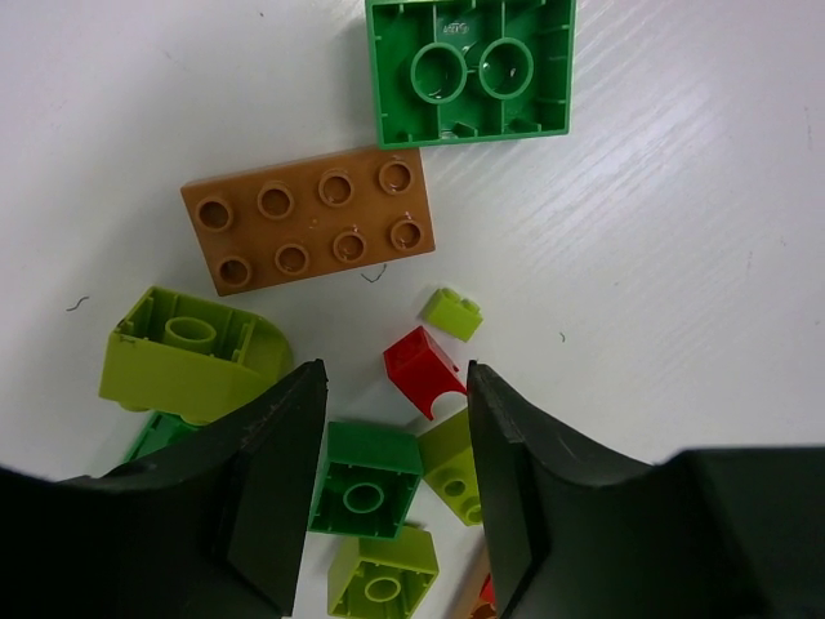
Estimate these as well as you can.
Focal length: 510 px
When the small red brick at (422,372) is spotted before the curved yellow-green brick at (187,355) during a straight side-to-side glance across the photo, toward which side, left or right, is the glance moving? Left.
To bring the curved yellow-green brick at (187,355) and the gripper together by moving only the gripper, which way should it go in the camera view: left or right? Left.
